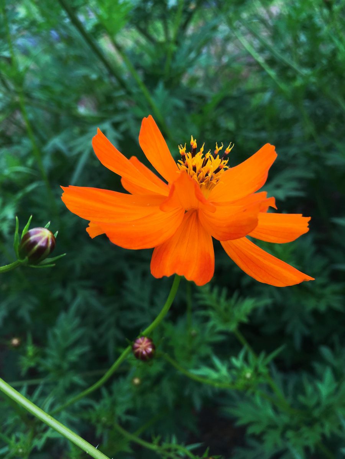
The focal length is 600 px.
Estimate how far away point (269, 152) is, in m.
0.137
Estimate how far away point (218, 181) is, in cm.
14.9
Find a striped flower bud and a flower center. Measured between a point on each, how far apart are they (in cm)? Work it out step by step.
Striped flower bud: pixel (36, 244), depth ≈ 12.9 cm
Flower center: pixel (204, 163), depth ≈ 16.1 cm
Gap across the image ≈ 4.3 cm
Depth gap = 16.1 − 12.9 = 3.2 cm
Distance = √(gap across the image² + depth gap²) = √(4.3² + 3.2²) = 5.4 cm
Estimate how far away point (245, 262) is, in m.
0.129
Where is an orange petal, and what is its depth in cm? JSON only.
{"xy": [124, 215], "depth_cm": 13.6}
